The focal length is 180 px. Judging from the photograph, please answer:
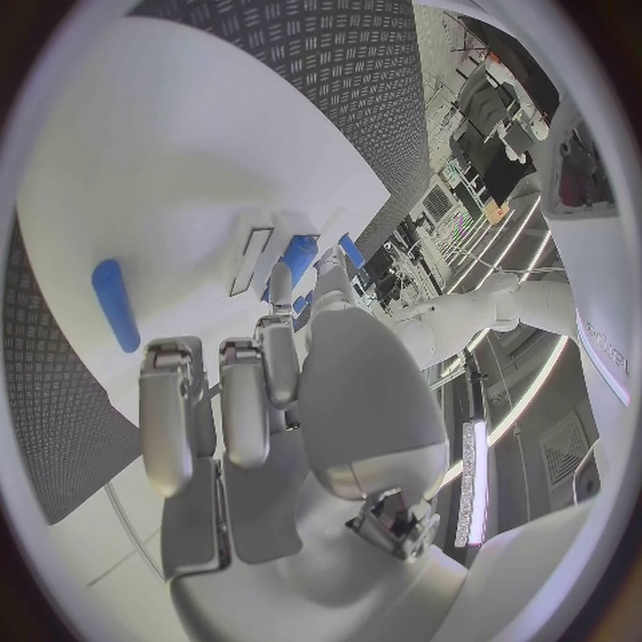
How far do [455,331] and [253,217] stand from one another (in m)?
0.393

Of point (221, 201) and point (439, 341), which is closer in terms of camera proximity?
point (221, 201)

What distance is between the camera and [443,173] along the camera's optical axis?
204.0 cm

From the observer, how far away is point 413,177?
0.282 meters

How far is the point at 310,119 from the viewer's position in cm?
7.6

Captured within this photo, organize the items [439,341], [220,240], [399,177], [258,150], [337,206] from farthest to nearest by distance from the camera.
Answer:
[439,341] > [399,177] > [337,206] > [220,240] > [258,150]

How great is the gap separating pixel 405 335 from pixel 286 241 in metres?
0.275

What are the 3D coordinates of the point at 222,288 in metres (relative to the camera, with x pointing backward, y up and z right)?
(-0.136, 0.021, -0.075)

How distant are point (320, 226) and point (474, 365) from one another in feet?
2.624

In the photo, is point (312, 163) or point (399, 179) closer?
point (312, 163)

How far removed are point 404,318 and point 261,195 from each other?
32.2 cm

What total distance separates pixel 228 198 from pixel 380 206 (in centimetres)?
26.6

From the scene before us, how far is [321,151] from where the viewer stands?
10.1 cm

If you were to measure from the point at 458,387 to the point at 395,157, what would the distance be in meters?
2.800

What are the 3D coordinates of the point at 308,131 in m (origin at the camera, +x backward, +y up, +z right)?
(-0.082, 0.087, -0.003)

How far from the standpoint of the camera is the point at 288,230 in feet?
0.392

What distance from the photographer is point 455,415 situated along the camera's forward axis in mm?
1817

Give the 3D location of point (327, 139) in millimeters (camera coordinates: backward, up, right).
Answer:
(-96, 95, 8)

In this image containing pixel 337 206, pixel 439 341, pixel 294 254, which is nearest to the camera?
pixel 294 254

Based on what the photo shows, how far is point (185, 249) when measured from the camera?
8.3 cm

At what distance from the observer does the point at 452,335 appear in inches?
12.04

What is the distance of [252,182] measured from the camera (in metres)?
0.086

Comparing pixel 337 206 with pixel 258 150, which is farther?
pixel 337 206
